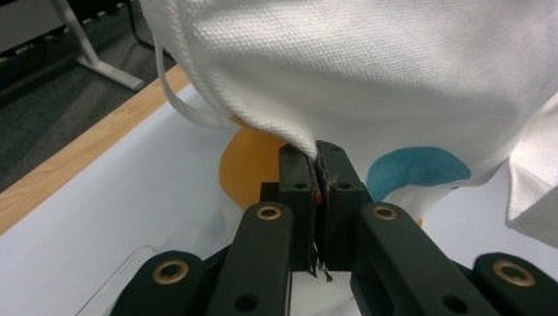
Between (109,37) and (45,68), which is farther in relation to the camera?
(109,37)

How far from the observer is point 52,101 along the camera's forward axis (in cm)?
142.8

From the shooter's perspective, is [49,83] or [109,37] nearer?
[49,83]

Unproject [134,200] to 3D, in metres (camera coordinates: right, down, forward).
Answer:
(-0.159, 0.047, 0.325)

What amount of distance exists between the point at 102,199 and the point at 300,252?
31.6 cm

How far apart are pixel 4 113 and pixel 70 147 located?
1.402 m

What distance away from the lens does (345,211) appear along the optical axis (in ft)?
0.264

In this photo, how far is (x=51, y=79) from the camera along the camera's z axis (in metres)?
1.540

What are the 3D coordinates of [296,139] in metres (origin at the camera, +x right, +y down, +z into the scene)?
(0.006, -0.006, 0.102)

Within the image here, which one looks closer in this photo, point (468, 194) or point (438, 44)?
point (438, 44)

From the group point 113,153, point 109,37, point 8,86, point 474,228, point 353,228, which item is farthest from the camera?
point 109,37

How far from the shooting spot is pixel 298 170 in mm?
92

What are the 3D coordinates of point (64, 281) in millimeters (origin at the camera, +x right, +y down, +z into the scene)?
(-197, 113, 271)

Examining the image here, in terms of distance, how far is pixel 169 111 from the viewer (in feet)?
1.377

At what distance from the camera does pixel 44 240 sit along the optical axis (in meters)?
0.298

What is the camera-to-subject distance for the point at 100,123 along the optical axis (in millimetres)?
436

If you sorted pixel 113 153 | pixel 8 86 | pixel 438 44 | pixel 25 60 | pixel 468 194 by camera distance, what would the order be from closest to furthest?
pixel 438 44 < pixel 468 194 < pixel 113 153 < pixel 8 86 < pixel 25 60

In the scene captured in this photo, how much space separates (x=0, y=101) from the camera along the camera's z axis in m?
1.433

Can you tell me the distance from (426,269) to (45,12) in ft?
6.087

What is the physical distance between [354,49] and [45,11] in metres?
1.798

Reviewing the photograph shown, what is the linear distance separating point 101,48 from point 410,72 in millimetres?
2041

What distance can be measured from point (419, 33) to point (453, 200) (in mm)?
260

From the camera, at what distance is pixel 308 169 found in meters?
0.095
